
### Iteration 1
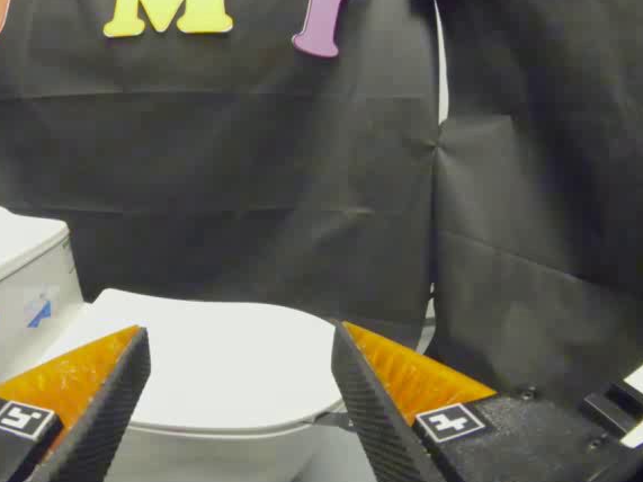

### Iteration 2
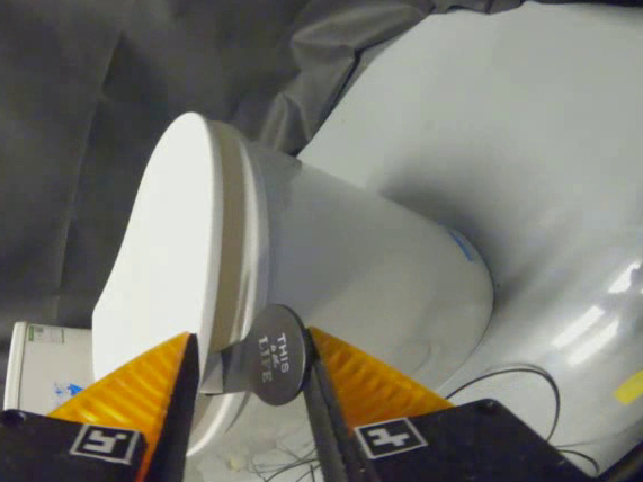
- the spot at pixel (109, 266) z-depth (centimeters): 102.5
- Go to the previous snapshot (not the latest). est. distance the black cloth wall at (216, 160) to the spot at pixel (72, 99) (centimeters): 51.9
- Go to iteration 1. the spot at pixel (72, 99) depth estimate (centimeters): 82.6
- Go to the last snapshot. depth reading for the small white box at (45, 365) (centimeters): 42.7
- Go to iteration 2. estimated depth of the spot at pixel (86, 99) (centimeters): 69.4
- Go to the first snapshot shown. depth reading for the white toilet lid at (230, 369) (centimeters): 45.8
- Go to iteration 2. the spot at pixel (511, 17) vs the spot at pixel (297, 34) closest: spot at pixel (511, 17)
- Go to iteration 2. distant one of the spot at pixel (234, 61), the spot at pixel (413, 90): spot at pixel (234, 61)
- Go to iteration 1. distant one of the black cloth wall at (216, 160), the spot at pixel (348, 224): spot at pixel (348, 224)
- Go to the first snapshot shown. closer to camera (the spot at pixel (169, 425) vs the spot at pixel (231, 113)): spot at pixel (169, 425)
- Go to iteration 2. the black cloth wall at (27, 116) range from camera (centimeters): 62.2
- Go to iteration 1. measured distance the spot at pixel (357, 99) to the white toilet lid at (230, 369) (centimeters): 96.8
